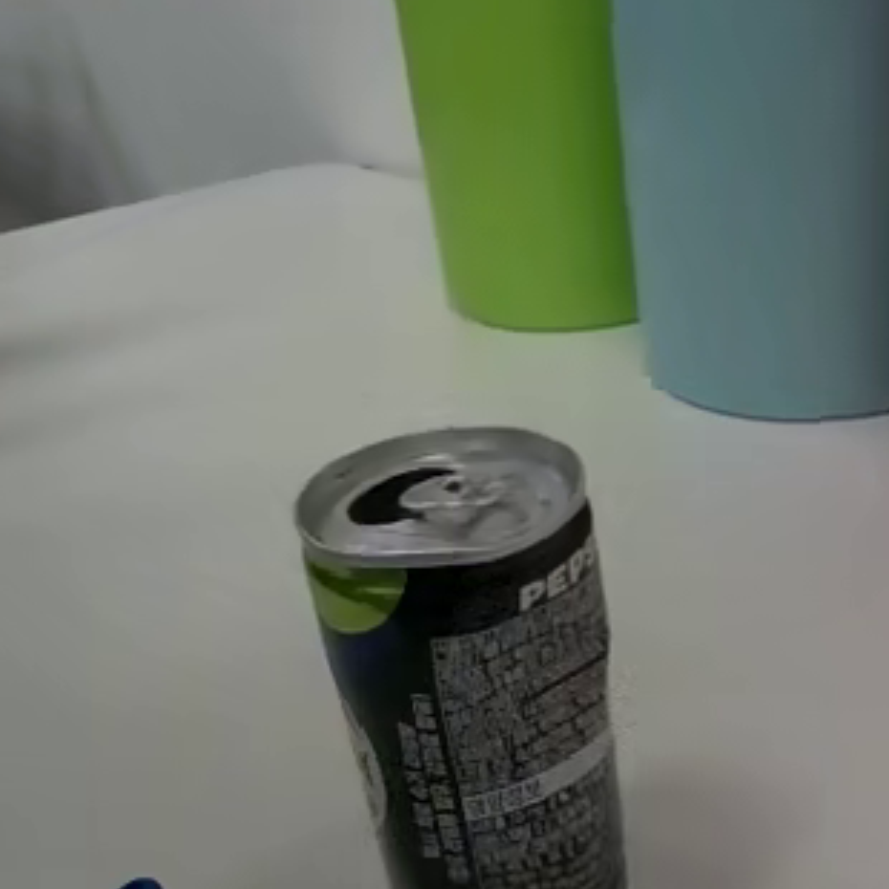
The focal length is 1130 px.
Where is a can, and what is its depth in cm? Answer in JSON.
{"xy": [463, 626], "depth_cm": 18.9}
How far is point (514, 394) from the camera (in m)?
0.512
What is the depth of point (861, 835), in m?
0.260
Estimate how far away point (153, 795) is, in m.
0.296
